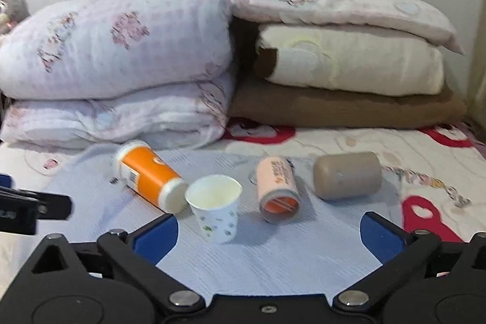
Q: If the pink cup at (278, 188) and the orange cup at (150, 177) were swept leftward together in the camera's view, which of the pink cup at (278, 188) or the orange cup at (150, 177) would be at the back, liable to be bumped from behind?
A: The pink cup
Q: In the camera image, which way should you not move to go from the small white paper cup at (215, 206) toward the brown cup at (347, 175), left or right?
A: Left
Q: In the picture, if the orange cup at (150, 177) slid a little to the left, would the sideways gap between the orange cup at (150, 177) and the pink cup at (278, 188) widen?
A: Yes
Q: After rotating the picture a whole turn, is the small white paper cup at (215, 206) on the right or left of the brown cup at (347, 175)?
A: Left
